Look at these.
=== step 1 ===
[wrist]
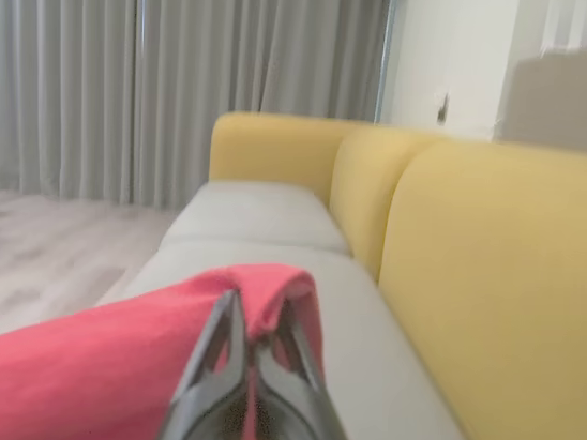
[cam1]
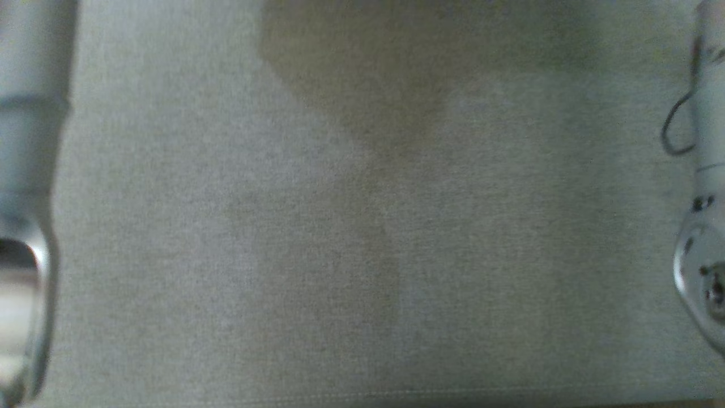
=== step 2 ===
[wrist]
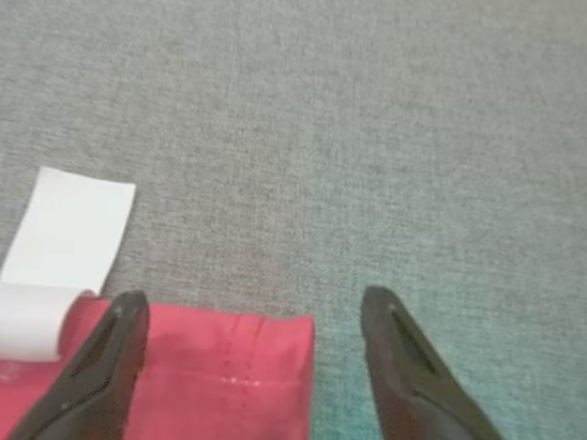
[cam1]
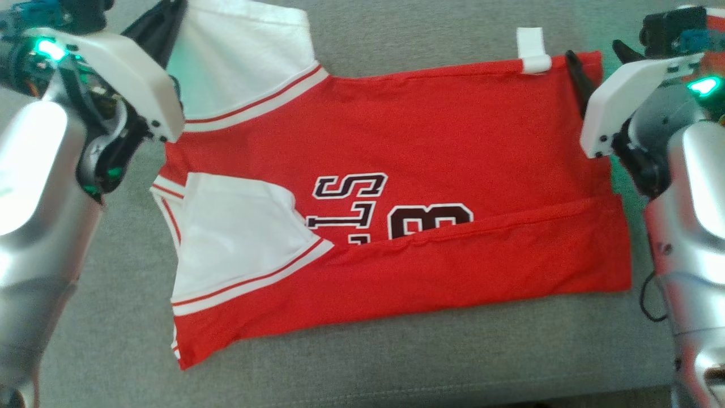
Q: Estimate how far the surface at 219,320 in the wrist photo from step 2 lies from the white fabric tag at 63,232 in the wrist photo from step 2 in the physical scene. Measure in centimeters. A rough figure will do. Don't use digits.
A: Five centimetres
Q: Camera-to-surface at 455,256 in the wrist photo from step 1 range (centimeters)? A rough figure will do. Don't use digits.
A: Eighty-eight centimetres
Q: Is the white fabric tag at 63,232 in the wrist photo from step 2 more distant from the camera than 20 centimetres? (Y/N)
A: N
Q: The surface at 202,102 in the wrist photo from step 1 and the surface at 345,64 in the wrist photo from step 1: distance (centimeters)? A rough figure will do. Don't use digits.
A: Ninety-three centimetres
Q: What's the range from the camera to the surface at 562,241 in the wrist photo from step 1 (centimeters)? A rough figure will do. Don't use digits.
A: Fifty-nine centimetres
